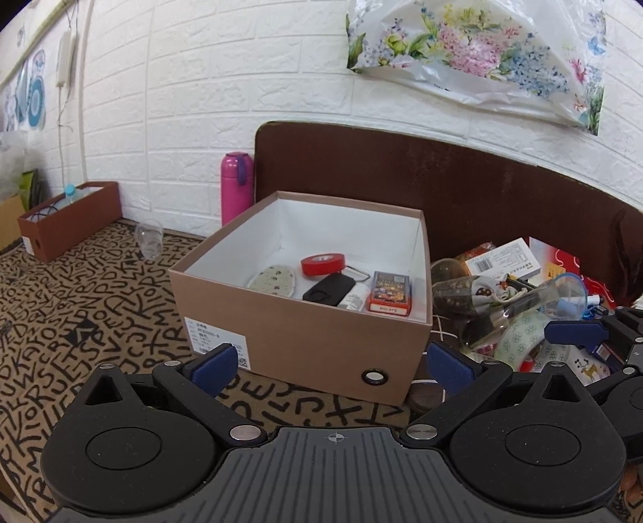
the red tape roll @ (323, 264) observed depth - 47 cm
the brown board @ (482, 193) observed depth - 44 cm
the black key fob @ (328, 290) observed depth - 43 cm
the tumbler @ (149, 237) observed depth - 50 cm
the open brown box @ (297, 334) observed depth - 27 cm
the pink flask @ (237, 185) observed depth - 50 cm
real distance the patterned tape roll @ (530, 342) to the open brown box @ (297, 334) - 24 cm
